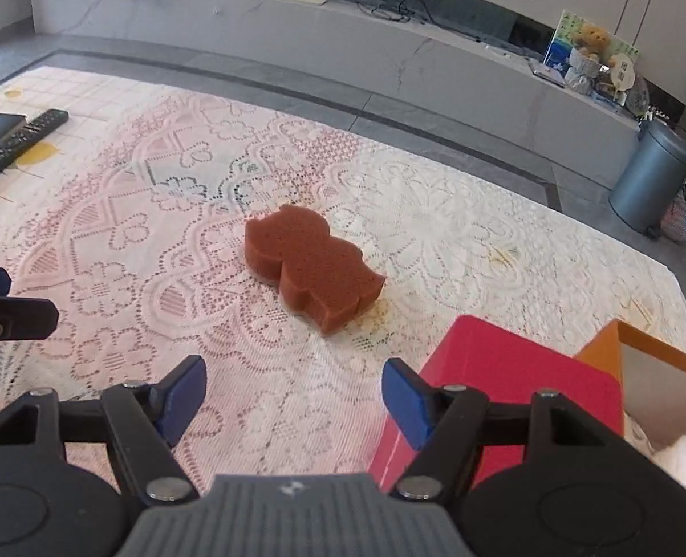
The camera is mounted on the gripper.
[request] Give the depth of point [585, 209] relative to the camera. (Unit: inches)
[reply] Roughly 55.0 in.
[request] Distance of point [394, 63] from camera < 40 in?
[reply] no
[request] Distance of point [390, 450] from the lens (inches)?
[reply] Close to 9.7 in.
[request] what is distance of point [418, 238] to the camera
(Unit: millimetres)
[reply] Somewhere near 439 mm.
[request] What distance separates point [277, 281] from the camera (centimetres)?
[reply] I'd say 35.1 cm.
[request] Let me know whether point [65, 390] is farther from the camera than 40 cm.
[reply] no
